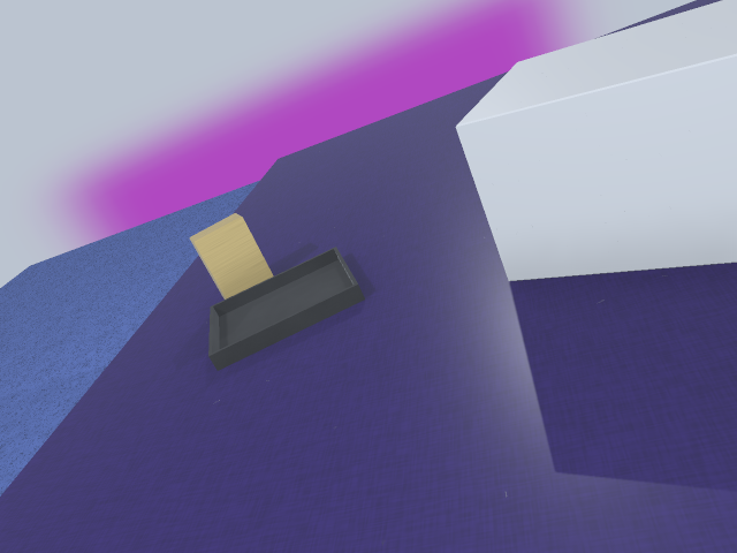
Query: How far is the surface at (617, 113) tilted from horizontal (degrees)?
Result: 90°
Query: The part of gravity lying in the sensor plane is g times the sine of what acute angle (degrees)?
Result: 66°
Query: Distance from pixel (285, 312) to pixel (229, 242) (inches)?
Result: 3.4 inches
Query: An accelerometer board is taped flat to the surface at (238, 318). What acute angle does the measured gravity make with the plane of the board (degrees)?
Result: 90°
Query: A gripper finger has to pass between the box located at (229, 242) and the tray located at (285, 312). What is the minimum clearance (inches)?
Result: 0.6 inches
